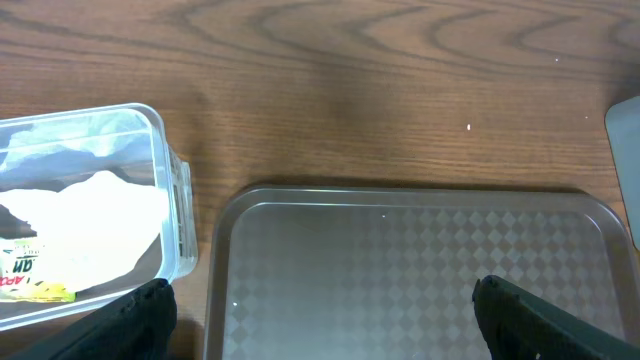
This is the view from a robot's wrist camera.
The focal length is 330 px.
> What's the range from the camera to the wrapper near (29, 280)? I need it in mm. Roughly is fine.
267 mm
> How much extra distance from the camera does the point at (176, 61) have compared with the point at (236, 302)? I need it in mm. Roughly is fine.
58 mm
> How far does the point at (176, 61) sit from the wrapper near (29, 280)? I need it in mm. Roughly is fine.
242 mm
> Determine whether the point at (488, 126) is positioned at a distance of less than 150 mm from the camera.
no
> Estimate depth: the point at (299, 329). I need it in mm. Roughly is fine.
289 mm
> Judging from the image, how far is the point at (460, 249) from the point at (236, 302)? I need it in mm. Roughly is fine.
220 mm
> What's the distance to the point at (29, 326) from the camera position? I need it in mm. Roughly is fine.
270 mm
> From the point at (299, 329), how far is the point at (426, 22)? I need it in mm. Roughly is fine.
368 mm
